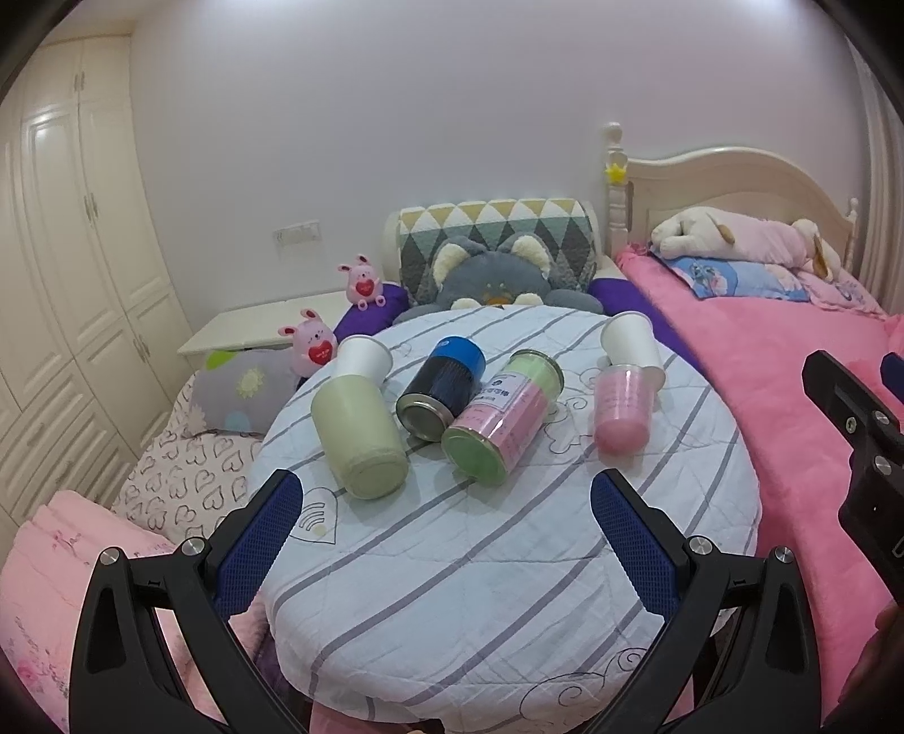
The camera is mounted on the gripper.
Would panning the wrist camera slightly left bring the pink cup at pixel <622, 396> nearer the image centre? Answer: no
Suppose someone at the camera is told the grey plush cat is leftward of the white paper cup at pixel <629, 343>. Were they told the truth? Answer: yes
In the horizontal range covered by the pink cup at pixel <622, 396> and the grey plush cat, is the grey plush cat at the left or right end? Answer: left
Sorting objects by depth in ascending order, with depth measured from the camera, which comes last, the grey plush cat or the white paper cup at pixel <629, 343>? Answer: the grey plush cat
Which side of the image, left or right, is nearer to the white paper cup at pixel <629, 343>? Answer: right
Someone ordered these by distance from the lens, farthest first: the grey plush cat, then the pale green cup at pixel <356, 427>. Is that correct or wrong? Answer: correct
